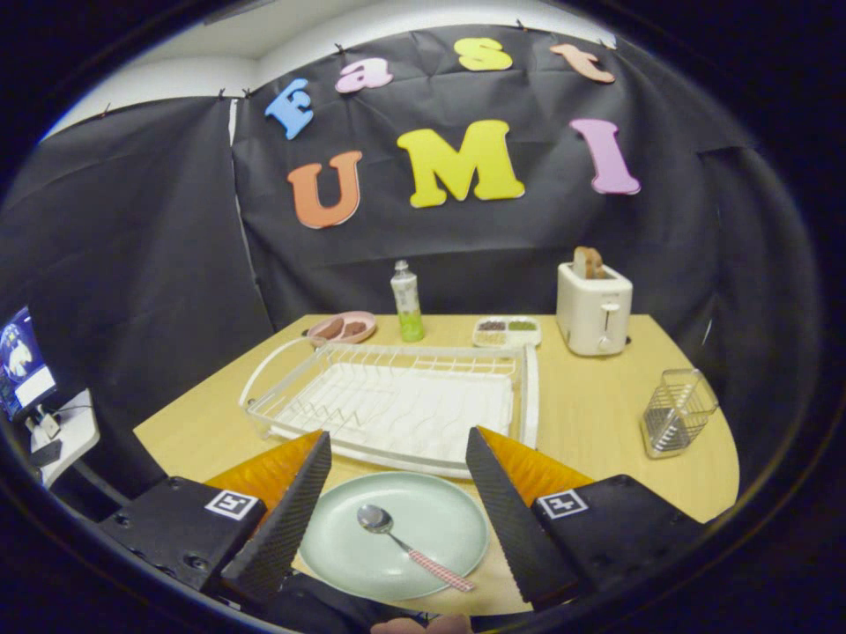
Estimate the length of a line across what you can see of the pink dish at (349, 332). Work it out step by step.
Physical size ≈ 20.6 cm
Edge pixels: (306, 331), (376, 325)
Size in pixels = √((376 - 306)² + (331 - 325)²) = 70 px
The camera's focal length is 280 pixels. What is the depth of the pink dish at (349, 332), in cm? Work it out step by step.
Distance from the camera = focal length × physical size / size in pixels = 280 × 20.6 / 70 = 82.4 cm
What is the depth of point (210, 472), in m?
0.32
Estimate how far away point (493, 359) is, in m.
0.54
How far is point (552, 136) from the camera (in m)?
0.55
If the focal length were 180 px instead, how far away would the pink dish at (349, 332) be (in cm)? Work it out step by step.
Distance from the camera = focal length × physical size / size in pixels = 180 × 20.6 / 70 = 53.0 cm
